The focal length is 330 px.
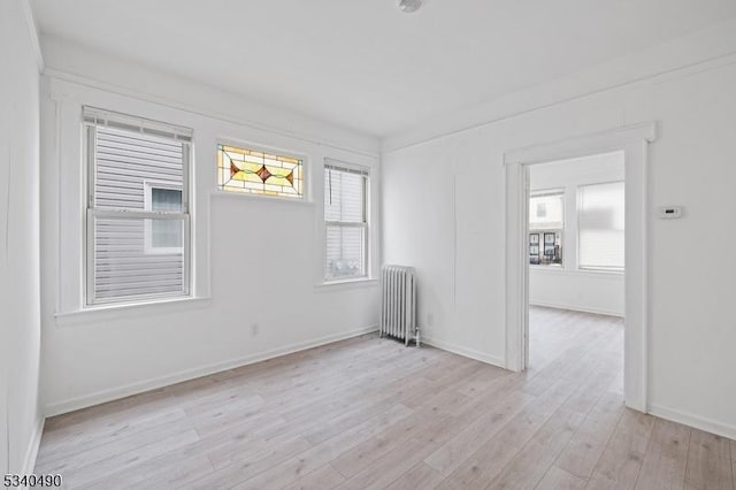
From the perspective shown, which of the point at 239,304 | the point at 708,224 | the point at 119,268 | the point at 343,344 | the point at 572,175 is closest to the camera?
the point at 708,224

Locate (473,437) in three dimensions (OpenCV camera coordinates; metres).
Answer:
(0.69, 1.26, 2.17)

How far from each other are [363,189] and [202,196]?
2155mm

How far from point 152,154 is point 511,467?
3561 millimetres

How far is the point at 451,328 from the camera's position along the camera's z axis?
3832mm

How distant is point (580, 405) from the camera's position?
260 centimetres

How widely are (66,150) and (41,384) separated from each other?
5.57ft

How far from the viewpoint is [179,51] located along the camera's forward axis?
256 centimetres

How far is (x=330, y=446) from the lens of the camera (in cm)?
209

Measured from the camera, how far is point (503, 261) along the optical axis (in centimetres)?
332

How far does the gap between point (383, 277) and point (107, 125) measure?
3.20 meters

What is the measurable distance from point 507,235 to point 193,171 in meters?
3.06

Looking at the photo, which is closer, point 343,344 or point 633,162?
point 633,162

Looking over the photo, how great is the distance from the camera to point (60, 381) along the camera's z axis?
7.98ft

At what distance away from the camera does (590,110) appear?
2.77 metres

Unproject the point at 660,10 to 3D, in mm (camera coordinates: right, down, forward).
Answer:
(1829, -1462, 2070)

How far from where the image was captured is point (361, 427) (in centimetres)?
230

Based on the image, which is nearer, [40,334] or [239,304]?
[40,334]

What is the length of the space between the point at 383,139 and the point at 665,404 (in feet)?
13.0

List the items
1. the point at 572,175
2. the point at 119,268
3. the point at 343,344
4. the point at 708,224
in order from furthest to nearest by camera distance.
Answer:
the point at 572,175, the point at 343,344, the point at 119,268, the point at 708,224

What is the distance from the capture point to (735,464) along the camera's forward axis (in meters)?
1.90

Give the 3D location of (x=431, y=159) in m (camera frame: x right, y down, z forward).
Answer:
(0.77, -1.03, 4.00)

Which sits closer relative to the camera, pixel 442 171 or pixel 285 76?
pixel 285 76
